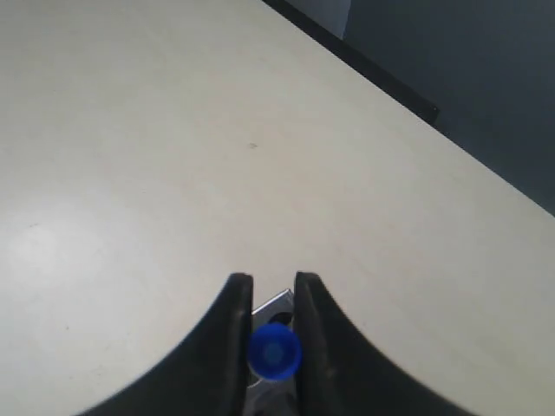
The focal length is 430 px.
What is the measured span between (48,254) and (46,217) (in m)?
0.04

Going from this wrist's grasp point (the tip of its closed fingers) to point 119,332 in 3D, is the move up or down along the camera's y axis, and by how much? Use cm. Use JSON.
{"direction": "down", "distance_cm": 6.7}

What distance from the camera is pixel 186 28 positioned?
580mm

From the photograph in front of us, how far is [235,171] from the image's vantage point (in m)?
0.41

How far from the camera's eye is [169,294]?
32.0cm

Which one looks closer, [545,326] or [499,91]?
[545,326]

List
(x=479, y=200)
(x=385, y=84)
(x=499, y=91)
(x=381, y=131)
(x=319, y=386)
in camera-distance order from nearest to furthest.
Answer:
(x=319, y=386) → (x=479, y=200) → (x=381, y=131) → (x=499, y=91) → (x=385, y=84)

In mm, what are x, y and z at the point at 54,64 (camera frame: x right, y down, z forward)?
(-255, -143, 495)

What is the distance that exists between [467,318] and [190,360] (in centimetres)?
31.2

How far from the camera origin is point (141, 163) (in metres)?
0.41

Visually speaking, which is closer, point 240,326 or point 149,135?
point 240,326

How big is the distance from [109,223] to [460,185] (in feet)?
1.09

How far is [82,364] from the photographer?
28.1 cm

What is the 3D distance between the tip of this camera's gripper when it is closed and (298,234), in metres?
0.25

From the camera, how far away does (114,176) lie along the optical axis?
1.286ft

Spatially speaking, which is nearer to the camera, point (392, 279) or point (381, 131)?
point (392, 279)

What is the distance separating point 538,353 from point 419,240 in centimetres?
11.8

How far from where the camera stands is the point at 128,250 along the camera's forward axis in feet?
1.12

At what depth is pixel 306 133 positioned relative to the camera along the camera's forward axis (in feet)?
1.51

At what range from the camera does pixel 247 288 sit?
0.10m

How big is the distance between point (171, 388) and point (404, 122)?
467 mm

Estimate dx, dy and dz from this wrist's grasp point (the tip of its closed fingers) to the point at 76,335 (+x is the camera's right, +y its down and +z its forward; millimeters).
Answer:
(-135, 68, 173)

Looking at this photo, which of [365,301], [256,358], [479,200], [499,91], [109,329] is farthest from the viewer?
[499,91]

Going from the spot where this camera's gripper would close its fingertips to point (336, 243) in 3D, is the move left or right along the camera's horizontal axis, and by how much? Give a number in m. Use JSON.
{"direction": "right", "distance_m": 0.052}

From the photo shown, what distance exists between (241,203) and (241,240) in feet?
0.13

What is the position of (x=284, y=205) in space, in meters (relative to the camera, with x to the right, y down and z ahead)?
(0.007, 0.015, 0.389)

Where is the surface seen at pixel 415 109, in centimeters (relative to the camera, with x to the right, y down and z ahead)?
(26.6, -15.2, 82.0)
